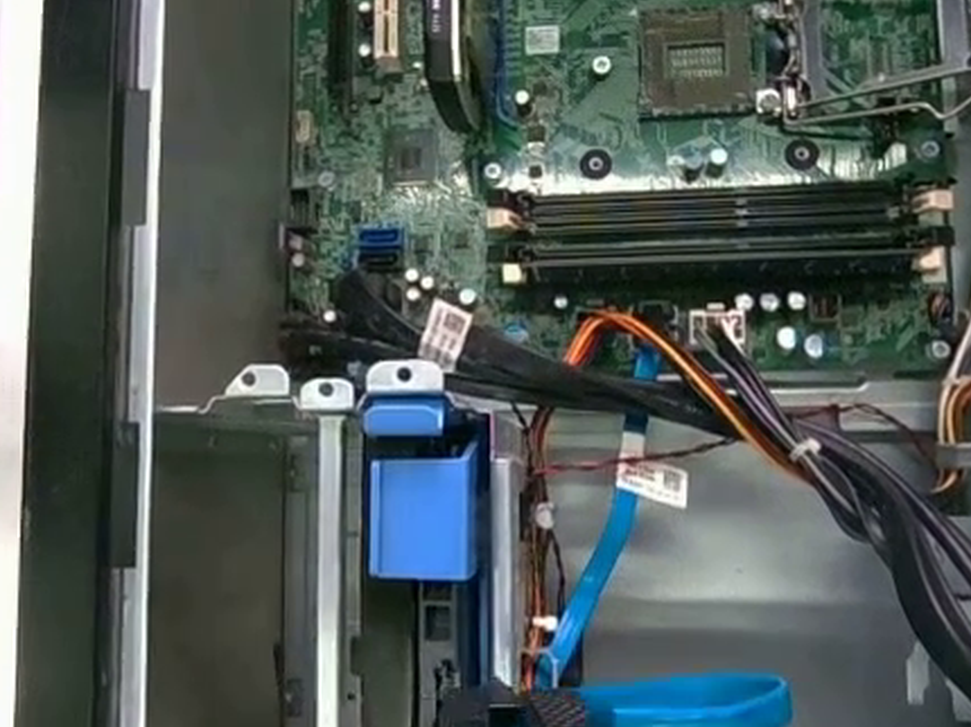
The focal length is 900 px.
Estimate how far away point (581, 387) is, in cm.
27.4
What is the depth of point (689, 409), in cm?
27.9
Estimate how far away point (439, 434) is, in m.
0.197
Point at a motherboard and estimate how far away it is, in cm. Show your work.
Pixel: (651, 75)
Opposite edges: (295, 83), (963, 108)
Size in pixels = sqrt((963 - 295)**2 + (108 - 83)**2) = 668 px
Physical size ~ 25.1 cm
Depth = focal length * physical size / size in pixels = 900 * 25.1 / 668 = 33.8 cm
